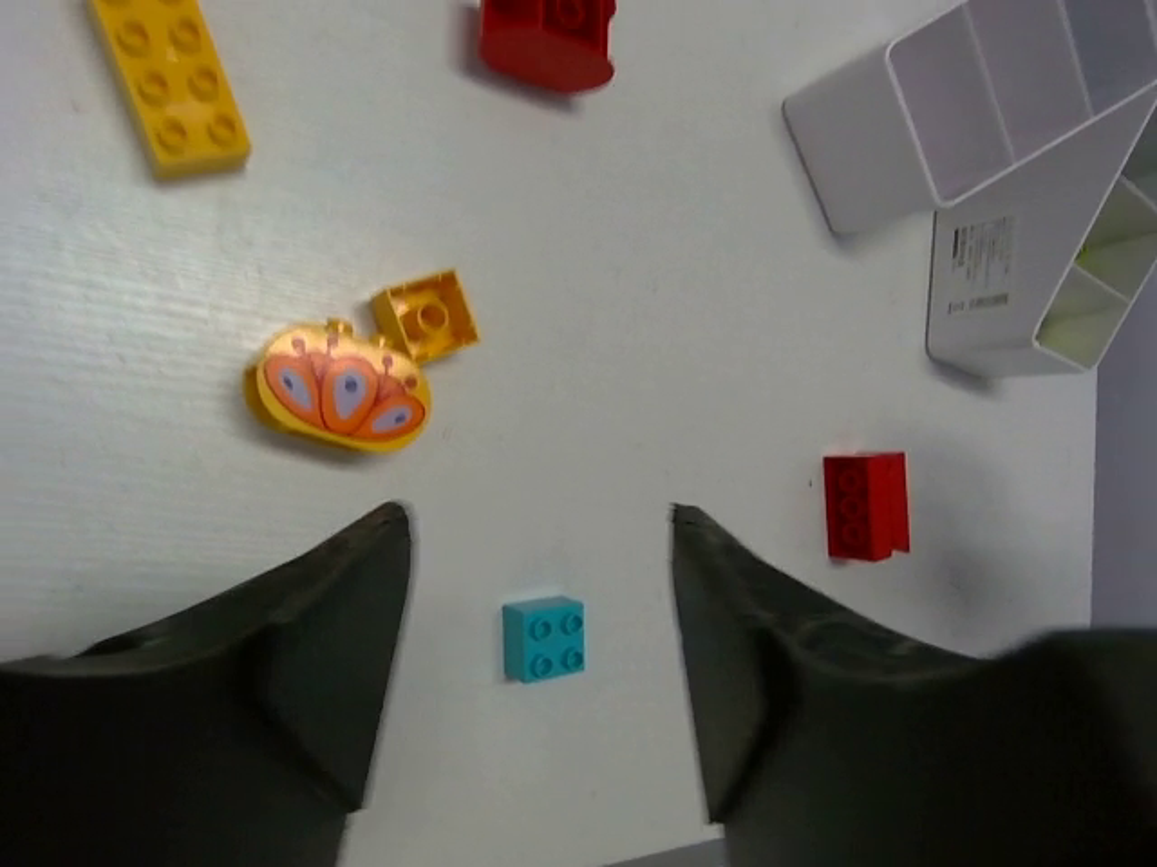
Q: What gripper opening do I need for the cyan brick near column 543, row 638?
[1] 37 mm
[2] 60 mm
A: [1] 37 mm
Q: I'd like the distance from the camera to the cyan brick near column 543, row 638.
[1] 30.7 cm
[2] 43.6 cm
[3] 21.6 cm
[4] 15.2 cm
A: [1] 30.7 cm
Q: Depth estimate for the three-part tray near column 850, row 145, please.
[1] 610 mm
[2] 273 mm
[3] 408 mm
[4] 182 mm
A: [3] 408 mm
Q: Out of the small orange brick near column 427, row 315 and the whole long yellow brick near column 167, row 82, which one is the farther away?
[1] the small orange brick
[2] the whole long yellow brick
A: [1] the small orange brick
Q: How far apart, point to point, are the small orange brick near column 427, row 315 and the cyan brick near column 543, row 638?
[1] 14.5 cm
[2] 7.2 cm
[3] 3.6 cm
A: [1] 14.5 cm
